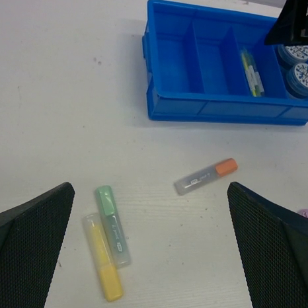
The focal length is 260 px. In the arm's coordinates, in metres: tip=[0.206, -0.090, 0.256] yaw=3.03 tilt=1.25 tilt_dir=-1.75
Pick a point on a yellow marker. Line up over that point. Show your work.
Yellow marker: at (103, 268)
Where the gripper would land: (118, 239)
Gap right in the picture ≈ -0.017 m
Gap up in the picture ≈ -0.038 m
Picture right, in the arm's axes = (cos(yaw), sin(yaw)) = (cos(3.03), sin(3.03)) = (-0.994, 0.111)
Picture up, in the arm's axes = (-sin(yaw), cos(yaw)) = (-0.111, -0.994)
Move = gap right · picture right + gap up · picture up = -0.017 · (-0.994, 0.111) + (-0.038) · (-0.111, -0.994) = (0.021, 0.036) m
Target = tip + move = (0.206, -0.090) + (0.021, 0.036) = (0.227, -0.054) m
Distance to move = √(0.021² + 0.036²) = 0.042 m
Already lined up (within 0.02 m)? 0.042 ≥ 0.02, so no
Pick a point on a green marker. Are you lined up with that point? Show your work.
Green marker: at (112, 225)
Where the gripper would land: (118, 239)
Gap right in the picture ≈ -0.009 m
Gap up in the picture ≈ 0.019 m
Picture right, in the arm's axes = (cos(yaw), sin(yaw)) = (cos(3.03), sin(3.03)) = (-0.994, 0.111)
Picture up, in the arm's axes = (-sin(yaw), cos(yaw)) = (-0.111, -0.994)
Move = gap right · picture right + gap up · picture up = -0.009 · (-0.994, 0.111) + 0.019 · (-0.111, -0.994) = (0.007, -0.020) m
Target = tip + move = (0.206, -0.090) + (0.007, -0.020) = (0.213, -0.110) m
Distance to move = √(0.007² + (-0.020)²) = 0.021 m
Lined up (within 0.02 m)? 0.021 ≥ 0.02, so no
